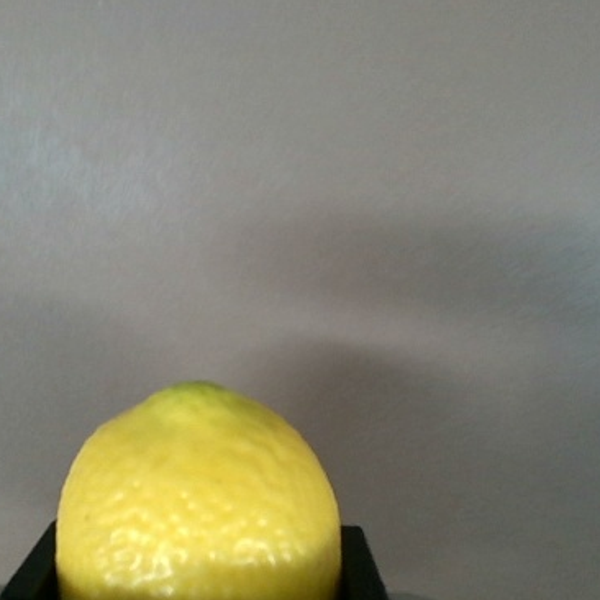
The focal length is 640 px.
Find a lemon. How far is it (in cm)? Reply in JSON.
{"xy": [199, 528], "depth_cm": 12.4}
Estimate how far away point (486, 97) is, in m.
0.23
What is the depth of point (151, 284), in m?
0.24
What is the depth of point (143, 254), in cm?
24.4
